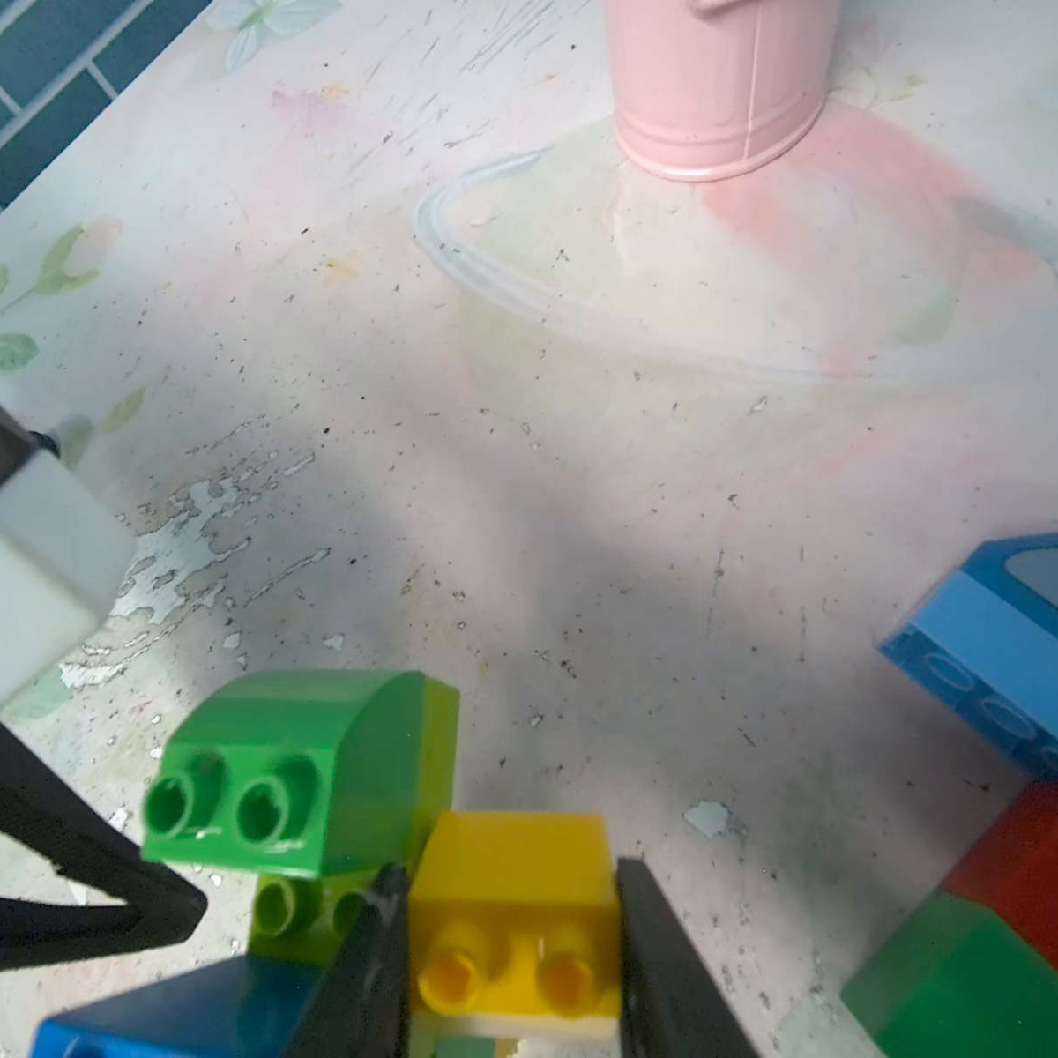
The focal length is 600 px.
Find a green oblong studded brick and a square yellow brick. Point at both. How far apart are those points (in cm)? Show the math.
Green oblong studded brick: pixel (957, 989), depth ≈ 13.3 cm
Square yellow brick: pixel (517, 894), depth ≈ 8.3 cm
Gap across the image ≈ 11.0 cm
Depth gap = 13.3 − 8.3 = 5.0 cm
Straight-line distance = √(gap across the image² + depth gap²) = √(11.0² + 5.0²) = 12.1 cm
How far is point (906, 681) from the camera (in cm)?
18.4
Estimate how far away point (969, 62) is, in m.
0.255
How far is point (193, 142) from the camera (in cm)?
40.4
